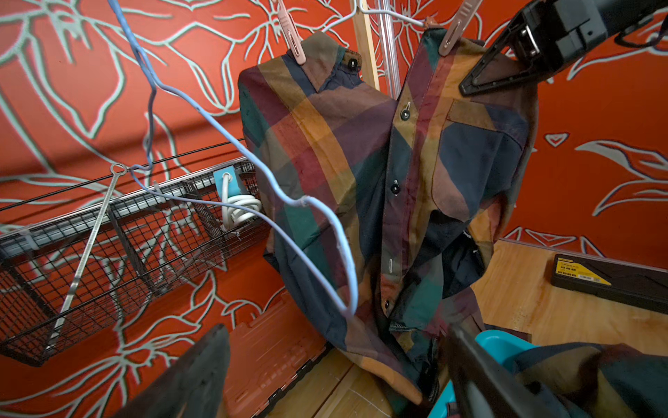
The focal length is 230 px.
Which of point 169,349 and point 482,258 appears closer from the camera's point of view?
point 482,258

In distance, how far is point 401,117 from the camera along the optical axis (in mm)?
293

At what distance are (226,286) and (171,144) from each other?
0.306 m

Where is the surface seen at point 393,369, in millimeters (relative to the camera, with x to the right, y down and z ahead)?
(75, 211, 316)

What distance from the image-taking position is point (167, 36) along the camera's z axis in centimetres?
41.8

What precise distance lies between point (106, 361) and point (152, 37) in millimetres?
541

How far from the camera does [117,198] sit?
38.5 centimetres

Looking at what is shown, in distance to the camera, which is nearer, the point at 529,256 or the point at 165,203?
the point at 165,203

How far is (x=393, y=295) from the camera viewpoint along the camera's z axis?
31.7cm

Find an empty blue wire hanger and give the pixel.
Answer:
[260, 165]

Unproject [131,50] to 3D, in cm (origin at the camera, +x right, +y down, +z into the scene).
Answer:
(-34.6, -23.7, 39.0)

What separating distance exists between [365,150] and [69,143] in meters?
0.453

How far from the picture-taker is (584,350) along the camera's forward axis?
284mm

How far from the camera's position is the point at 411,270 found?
320 millimetres

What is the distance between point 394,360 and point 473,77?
0.355 meters

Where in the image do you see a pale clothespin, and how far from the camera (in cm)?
[453, 31], 26.9 cm

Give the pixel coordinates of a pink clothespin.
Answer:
(294, 39)

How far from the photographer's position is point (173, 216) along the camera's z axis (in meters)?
0.456

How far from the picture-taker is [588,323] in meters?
0.426

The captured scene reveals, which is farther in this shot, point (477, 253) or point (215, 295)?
point (215, 295)
